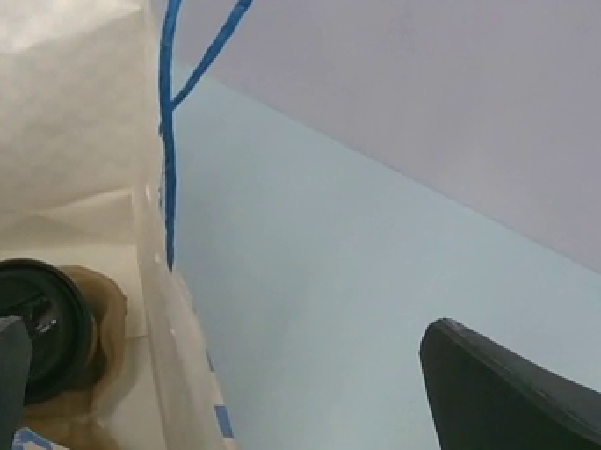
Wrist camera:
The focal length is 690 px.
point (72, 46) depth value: 14.9 inches
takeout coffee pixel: (58, 306)
